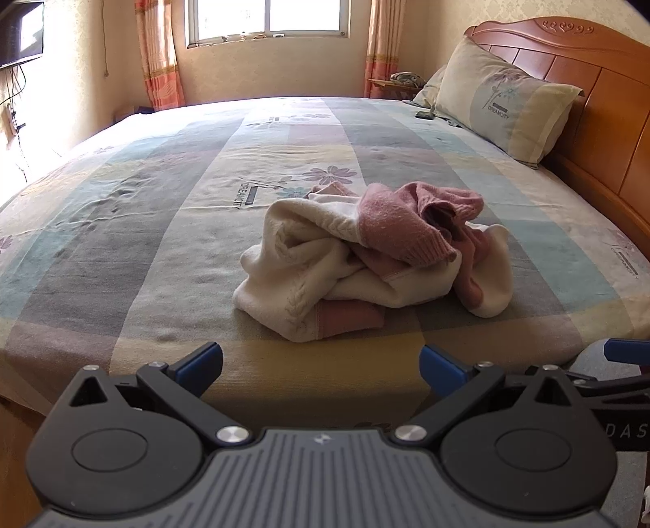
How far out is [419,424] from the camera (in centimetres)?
6.4

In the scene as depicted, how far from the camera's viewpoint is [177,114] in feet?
4.049

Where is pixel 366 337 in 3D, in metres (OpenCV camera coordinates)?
(0.046, 0.065, 0.307)

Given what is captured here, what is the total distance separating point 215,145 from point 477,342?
0.799 m

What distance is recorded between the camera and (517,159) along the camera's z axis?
2.654ft

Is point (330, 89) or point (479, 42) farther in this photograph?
point (330, 89)

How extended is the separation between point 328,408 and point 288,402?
0.039 meters

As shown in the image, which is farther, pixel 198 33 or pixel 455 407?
pixel 198 33

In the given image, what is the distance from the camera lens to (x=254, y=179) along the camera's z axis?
588 millimetres

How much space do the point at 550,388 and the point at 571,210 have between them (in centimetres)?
78.7

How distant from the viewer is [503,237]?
1.101 feet

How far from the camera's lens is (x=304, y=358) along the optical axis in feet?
0.948

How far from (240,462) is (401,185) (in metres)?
0.605

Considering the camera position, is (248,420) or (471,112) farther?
(471,112)

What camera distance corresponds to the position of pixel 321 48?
2.074 m

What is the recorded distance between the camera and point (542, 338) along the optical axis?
0.300 meters

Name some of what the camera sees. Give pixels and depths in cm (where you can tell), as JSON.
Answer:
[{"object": "bed", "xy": [121, 228], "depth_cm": 45.2}, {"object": "orange wooden headboard", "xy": [602, 92]}, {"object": "cream-and-grey pillow", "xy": [503, 101], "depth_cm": 78.4}]

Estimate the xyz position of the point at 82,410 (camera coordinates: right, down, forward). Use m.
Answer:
(-0.062, 0.035, 0.054)
